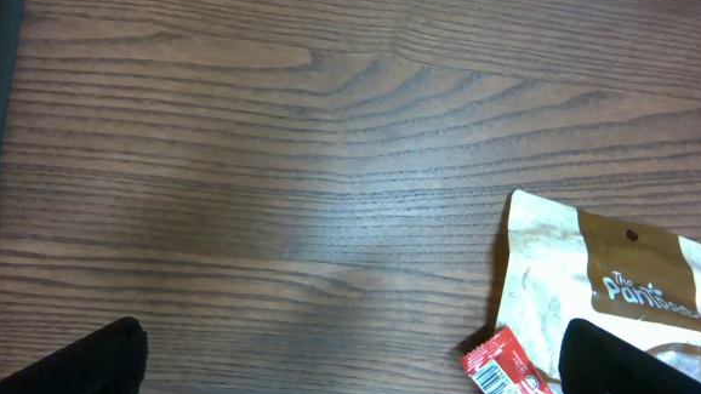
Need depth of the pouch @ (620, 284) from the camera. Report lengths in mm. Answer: Its depth is about 214 mm.
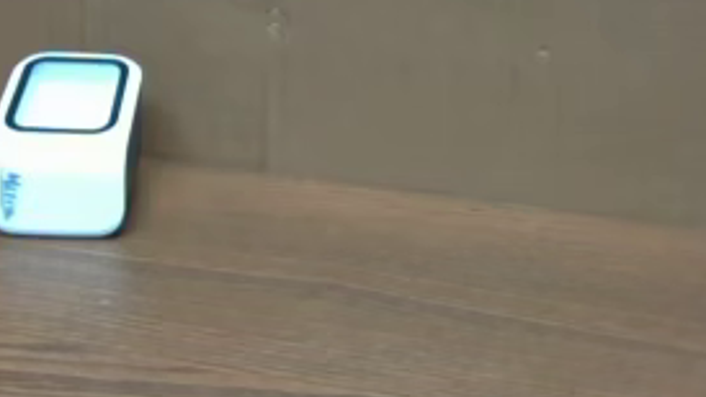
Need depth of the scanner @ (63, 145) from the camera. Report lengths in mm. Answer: Its depth is about 516 mm.
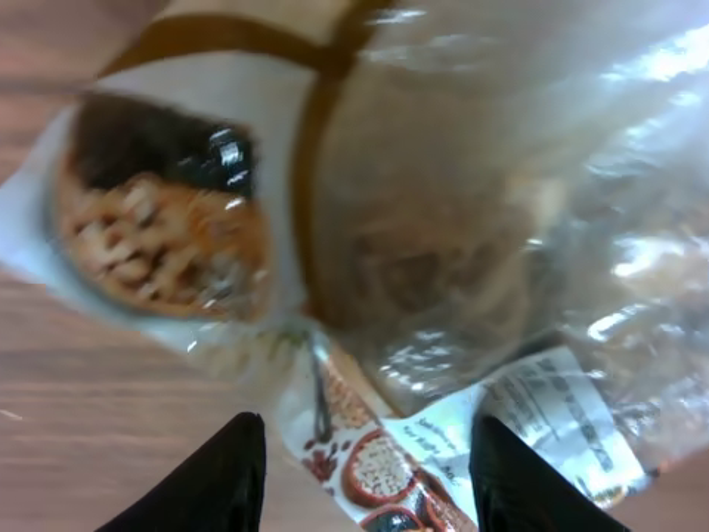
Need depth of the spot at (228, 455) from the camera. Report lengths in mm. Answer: Its depth is about 75 mm.
